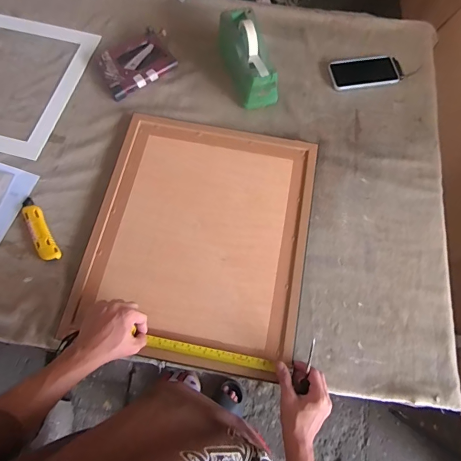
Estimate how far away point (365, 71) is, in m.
0.88
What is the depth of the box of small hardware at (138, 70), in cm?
86.5
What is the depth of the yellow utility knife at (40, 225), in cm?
71.4
